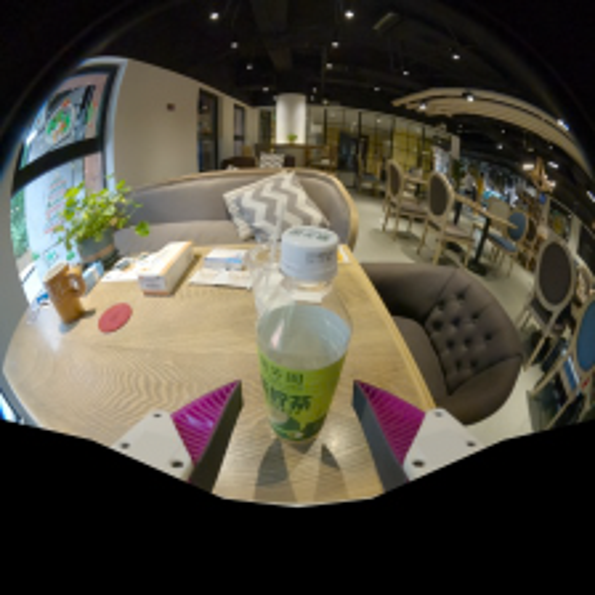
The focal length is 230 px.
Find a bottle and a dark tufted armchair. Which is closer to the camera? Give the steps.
Bottle: pixel (304, 328), depth ≈ 13.0 cm
Dark tufted armchair: pixel (468, 349), depth ≈ 53.2 cm
Comparison: 13.0 < 53.2
Closer: bottle
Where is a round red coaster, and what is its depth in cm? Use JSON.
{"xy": [118, 314], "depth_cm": 36.6}
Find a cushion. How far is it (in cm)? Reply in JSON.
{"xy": [266, 160], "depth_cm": 336.4}
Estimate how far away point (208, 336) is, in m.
0.348
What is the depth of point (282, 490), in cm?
17.3
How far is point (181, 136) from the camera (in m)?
2.224
